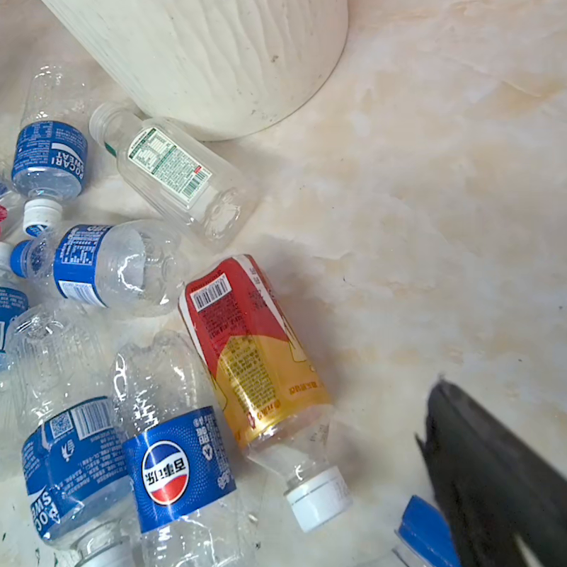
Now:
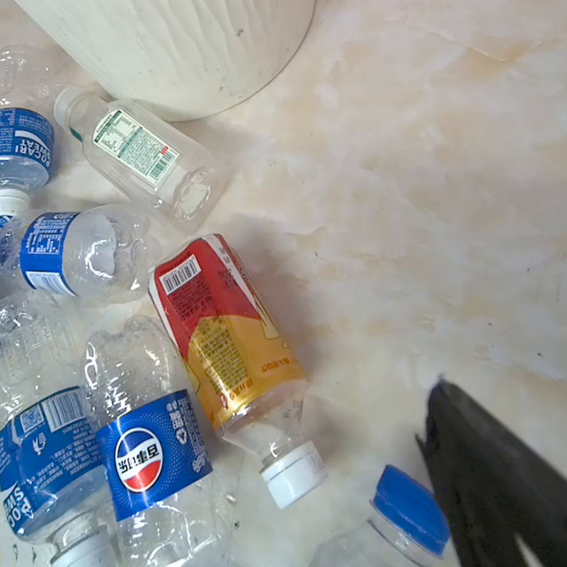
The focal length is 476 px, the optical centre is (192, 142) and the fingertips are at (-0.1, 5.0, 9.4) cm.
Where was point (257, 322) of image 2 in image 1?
[286, 345]
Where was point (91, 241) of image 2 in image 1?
[124, 255]
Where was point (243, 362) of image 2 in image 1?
[272, 382]
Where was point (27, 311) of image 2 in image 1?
[59, 320]
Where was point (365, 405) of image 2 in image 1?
[391, 434]
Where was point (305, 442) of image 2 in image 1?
[330, 467]
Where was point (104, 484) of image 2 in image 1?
[128, 495]
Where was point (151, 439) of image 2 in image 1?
[177, 453]
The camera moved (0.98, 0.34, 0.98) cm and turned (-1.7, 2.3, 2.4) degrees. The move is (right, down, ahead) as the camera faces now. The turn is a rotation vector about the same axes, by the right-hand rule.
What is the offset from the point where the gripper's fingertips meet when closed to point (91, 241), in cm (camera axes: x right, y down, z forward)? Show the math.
Same point in image 1: (124, 255)
Lens distortion: small
With the camera's turn undone = (124, 255) rotated by (1.7, -2.3, -2.4) degrees = (109, 244)
Shift in x = 109 − 91 = 18 px
Pixels from centre = 109 − 192 = -83 px
Depth = (focal length × move right − pixels from centre × move ahead) / shift = (476 × 0.98 − (-83) × 0.98) / 18 = (466.48 − (-81.34)) / 18 = 547.82 / 18 = 30.4 cm
Right of the camera ≈ -6.5 cm
Down from the camera ≈ 5.9 cm
Offset = (right, down, depth) − fingertips = (-6.5, 5.9, 30.4) − (-0.1, 5.0, 9.4) = (-6.4, 0.9, 21.0) cm
Is that point where the fingertips would close? no
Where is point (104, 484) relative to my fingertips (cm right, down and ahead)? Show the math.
Same point in image 1: (128, 495)
Lens distortion: small
With the camera's turn undone = (128, 495) rotated by (1.7, -2.3, -2.4) degrees = (124, 478)
Shift in x = 124 − 104 = 20 px
Pixels from centre = 124 − 192 = -68 px
Depth = (focal length × move right − pixels from centre × move ahead) / shift = (476 × 0.98 − (-68) × 0.98) / 20 = (466.48 − (-66.64)) / 20 = 533.12 / 20 = 26.7 cm
Right of the camera ≈ -4.9 cm
Down from the camera ≈ 18.1 cm
Offset = (right, down, depth) − fingertips = (-4.9, 18.1, 26.7) − (-0.1, 5.0, 9.4) = (-4.8, 13.1, 17.3) cm
Is that point where the fingertips would close? no
